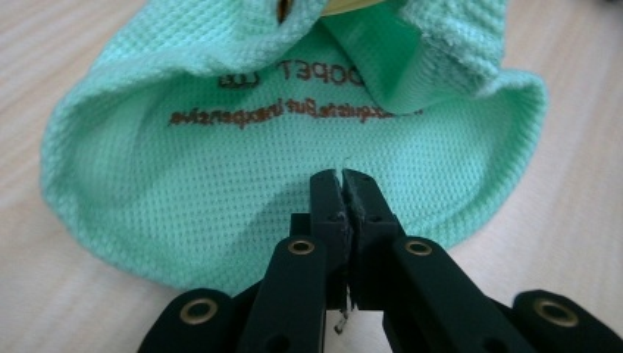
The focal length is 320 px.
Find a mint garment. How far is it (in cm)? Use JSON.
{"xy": [279, 169], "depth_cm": 9.8}
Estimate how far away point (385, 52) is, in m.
0.102
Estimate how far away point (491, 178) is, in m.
0.108
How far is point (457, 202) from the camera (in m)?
0.104
